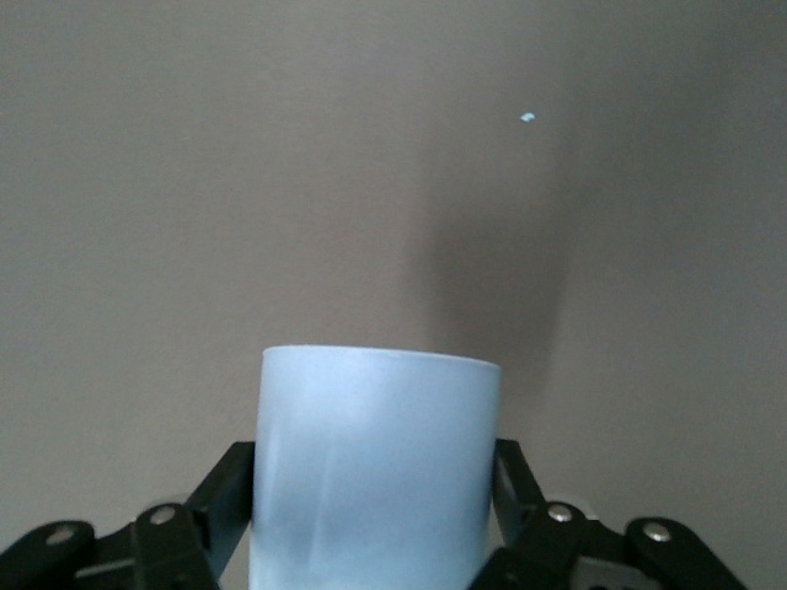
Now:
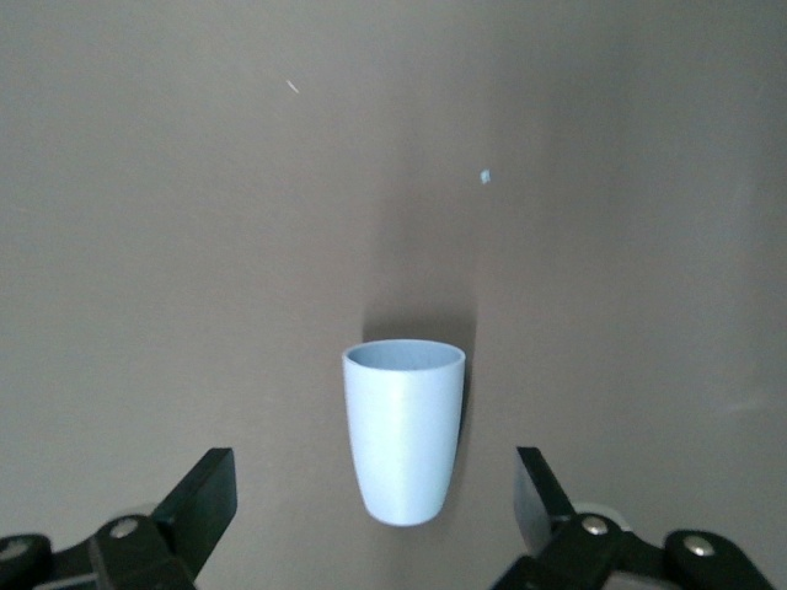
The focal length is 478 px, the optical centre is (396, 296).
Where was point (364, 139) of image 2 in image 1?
[386, 60]
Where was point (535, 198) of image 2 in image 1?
[588, 144]
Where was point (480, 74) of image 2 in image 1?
out of view
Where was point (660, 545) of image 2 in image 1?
on the gripper
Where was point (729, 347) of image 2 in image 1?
out of view
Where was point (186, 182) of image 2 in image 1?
[179, 99]
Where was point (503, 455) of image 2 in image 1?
hidden
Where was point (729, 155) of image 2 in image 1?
out of view
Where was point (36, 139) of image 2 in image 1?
[19, 39]
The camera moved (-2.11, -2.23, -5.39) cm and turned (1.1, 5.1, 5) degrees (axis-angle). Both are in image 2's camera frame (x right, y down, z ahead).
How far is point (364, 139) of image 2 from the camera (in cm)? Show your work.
In image 1: (386, 60)
Lens distortion: small
With the camera's turn undone = (386, 60) rotated by (-1.1, -5.1, -5) degrees = (323, 73)
Parallax in y = 73 − 139 = -66 px
Pixels from centre = 73 − 296 = -223 px
Depth = (focal length × move down − pixels from centre × move ahead) ÷ parallax = (478 × (-2.23) − (-223) × (-5.39)) ÷ (-66) = (-1065.94 − 1201.97) ÷ (-66) = -2267.91 ÷ (-66) = 34.4 cm
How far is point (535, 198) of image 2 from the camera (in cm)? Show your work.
In image 1: (588, 144)
Lens distortion: small
With the camera's turn undone = (588, 144) rotated by (-1.1, -5.1, -5) degrees = (526, 145)
Parallax in y = 145 − 198 = -53 px
Pixels from centre = 145 − 296 = -151 px
Depth = (focal length × move down − pixels from centre × move ahead) ÷ parallax = (478 × (-2.23) − (-151) × (-5.39)) ÷ (-53) = (-1065.94 − 813.89) ÷ (-53) = -1879.83 ÷ (-53) = 35.5 cm
